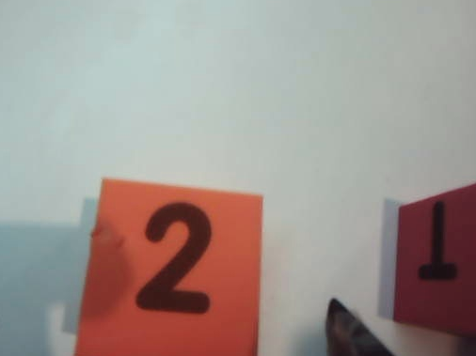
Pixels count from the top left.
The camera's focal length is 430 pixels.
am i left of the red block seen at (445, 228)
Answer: Yes
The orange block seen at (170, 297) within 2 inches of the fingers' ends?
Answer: Yes
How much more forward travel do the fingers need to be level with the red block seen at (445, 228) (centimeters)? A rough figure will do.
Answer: 6 centimeters
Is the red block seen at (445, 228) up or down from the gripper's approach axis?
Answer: Down
